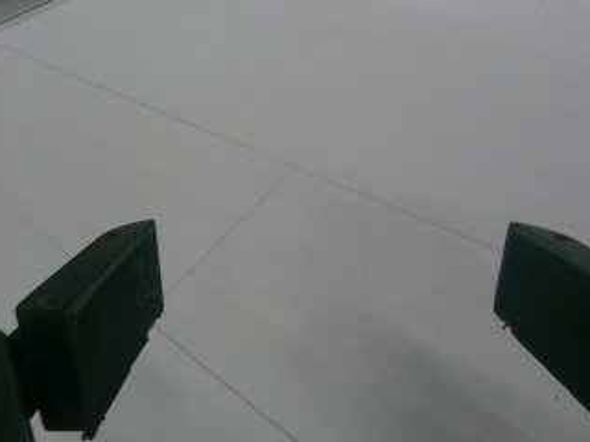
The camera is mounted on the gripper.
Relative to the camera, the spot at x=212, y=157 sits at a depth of 7.8 in.
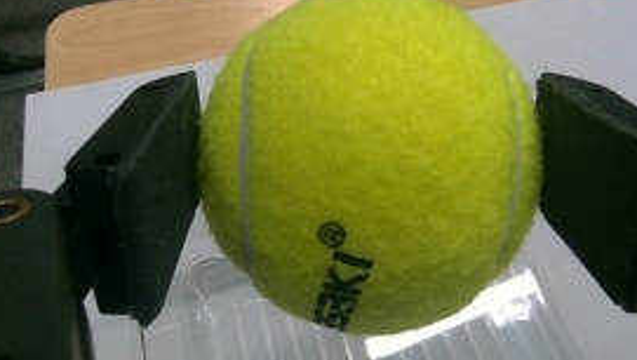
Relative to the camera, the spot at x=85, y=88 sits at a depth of 11.5 in.
